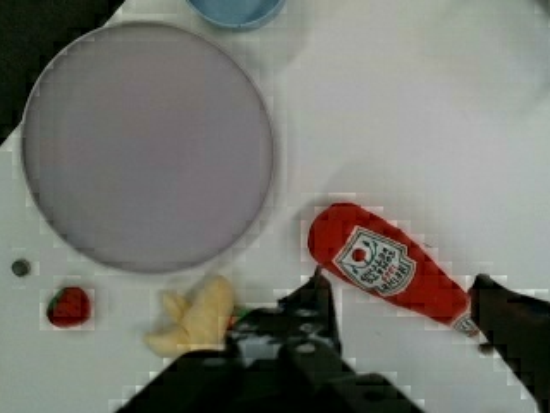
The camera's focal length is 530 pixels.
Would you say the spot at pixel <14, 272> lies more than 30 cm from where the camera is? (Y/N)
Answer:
Y
